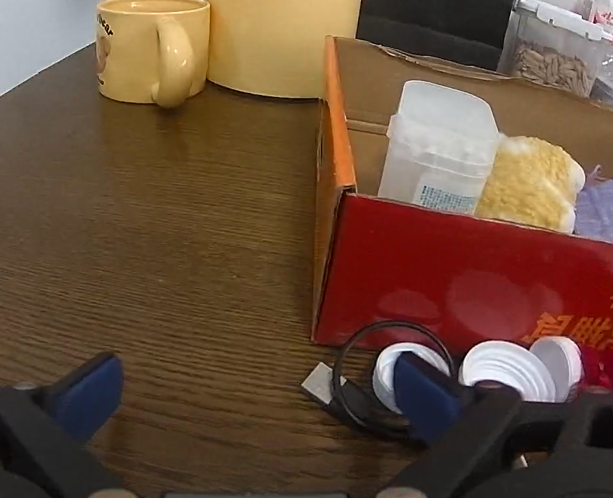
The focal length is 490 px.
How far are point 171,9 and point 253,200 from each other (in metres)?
0.233

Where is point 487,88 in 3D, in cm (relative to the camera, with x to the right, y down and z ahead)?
(14.0, -12.1, 34.6)

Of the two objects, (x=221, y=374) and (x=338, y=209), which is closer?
(x=338, y=209)

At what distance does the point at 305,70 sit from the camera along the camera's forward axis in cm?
39.0

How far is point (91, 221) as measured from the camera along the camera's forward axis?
0.238 m

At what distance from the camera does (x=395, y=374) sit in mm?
143

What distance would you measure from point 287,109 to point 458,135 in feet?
0.743

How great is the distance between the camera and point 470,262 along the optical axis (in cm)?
16.2

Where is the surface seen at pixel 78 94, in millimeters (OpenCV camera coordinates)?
(-191, -131, 370)

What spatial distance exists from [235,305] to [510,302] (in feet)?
0.368

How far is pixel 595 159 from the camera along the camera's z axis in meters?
0.376

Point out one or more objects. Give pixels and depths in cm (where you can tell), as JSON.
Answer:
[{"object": "black cable", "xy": [354, 390]}, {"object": "box", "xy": [526, 289], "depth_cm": 16.9}]

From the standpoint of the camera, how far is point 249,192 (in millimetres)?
280

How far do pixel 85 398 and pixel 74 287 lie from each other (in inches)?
3.92

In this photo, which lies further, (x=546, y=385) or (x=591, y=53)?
(x=591, y=53)

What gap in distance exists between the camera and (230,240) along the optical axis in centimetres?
24.2

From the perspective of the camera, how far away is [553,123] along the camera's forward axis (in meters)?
0.360
